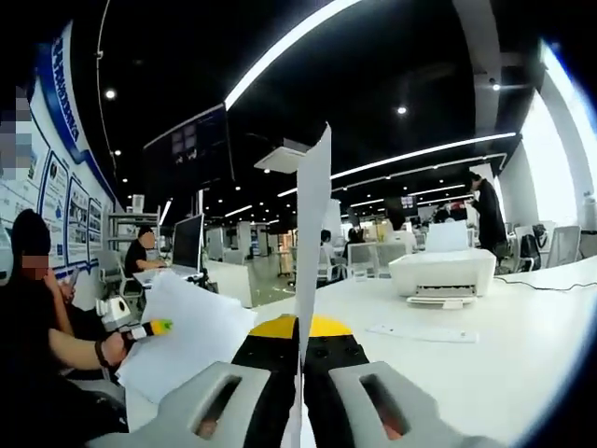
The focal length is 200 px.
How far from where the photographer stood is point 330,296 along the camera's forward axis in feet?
2.713

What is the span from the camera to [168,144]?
0.753 metres

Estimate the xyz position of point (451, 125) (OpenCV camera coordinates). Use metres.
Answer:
(2.885, -1.915, 2.518)

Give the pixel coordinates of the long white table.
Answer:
(523, 328)

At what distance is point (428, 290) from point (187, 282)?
30.71 inches

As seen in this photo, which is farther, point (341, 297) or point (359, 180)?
point (359, 180)

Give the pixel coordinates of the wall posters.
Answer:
[65, 216]

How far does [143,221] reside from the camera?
147.96 inches

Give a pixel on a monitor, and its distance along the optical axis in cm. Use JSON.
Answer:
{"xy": [187, 241], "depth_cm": 78.2}

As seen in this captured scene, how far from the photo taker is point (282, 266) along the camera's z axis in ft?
17.688

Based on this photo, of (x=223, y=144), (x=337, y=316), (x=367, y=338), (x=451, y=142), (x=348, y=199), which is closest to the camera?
(x=367, y=338)

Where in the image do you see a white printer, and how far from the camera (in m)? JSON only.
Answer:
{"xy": [442, 273], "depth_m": 0.552}

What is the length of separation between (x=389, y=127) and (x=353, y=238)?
2139 mm

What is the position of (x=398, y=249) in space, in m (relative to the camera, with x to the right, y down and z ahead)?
(1.200, 0.280, 2.141)

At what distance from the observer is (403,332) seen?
395mm

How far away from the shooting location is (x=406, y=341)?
1.151ft

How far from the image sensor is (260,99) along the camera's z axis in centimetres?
227.1

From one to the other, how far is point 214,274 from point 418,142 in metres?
4.370

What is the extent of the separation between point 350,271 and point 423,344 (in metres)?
2.495

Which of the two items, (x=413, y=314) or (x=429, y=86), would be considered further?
(x=429, y=86)

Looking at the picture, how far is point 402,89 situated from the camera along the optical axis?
197.7cm
